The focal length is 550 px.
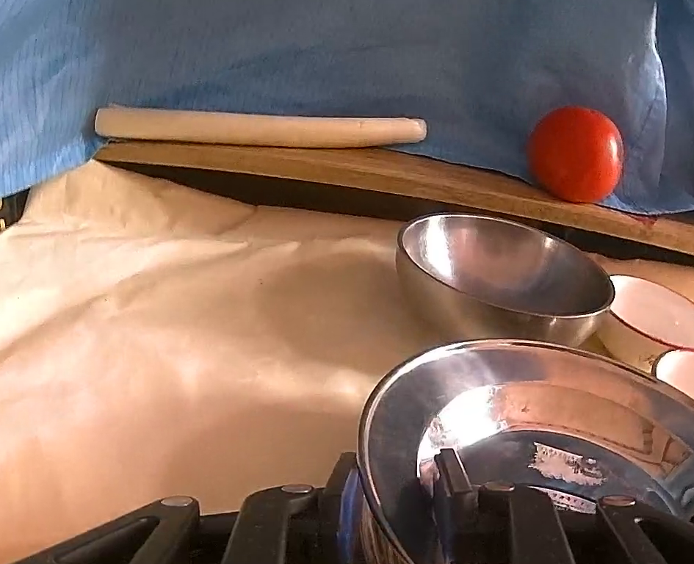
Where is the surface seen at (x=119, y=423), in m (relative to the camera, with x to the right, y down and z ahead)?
(-0.094, 0.055, 0.207)

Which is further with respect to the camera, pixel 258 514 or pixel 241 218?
pixel 241 218

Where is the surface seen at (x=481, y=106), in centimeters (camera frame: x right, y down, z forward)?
(10.1, -13.8, 40.6)

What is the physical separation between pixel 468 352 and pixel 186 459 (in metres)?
0.115

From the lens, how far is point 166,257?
34.9cm

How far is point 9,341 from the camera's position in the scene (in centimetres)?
23.9

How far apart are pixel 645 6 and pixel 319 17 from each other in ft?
0.775

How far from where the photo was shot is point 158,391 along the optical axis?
0.231m

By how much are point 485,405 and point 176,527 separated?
13.6 cm

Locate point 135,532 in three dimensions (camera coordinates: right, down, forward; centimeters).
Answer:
(-3.8, 4.2, 8.5)

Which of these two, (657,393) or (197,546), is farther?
(657,393)

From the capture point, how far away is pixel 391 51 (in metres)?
0.389

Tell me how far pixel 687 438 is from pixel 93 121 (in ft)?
1.278

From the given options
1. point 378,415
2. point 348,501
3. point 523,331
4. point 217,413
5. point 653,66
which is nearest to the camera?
point 348,501

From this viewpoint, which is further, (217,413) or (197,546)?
(217,413)

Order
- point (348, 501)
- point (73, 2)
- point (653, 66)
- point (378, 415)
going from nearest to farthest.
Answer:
1. point (348, 501)
2. point (378, 415)
3. point (73, 2)
4. point (653, 66)

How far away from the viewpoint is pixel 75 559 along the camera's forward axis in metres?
0.072

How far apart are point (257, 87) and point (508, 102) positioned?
0.188 meters

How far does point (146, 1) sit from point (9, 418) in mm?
278

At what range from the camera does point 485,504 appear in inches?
3.95

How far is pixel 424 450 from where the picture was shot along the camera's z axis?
6.64 inches

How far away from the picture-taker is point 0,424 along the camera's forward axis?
0.604ft

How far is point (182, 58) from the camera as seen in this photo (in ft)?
1.170
